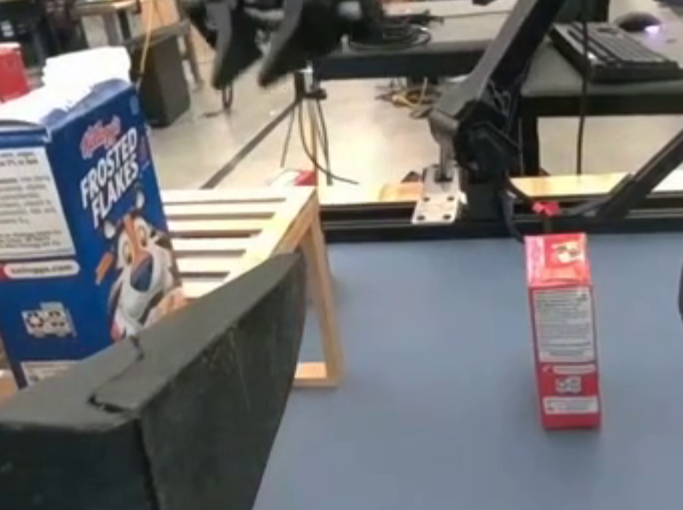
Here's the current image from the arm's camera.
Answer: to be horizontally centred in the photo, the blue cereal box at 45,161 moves right.
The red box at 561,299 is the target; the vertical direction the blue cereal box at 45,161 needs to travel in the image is down.
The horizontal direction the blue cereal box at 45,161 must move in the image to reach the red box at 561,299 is right.
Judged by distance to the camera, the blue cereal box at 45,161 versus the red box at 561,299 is closer.
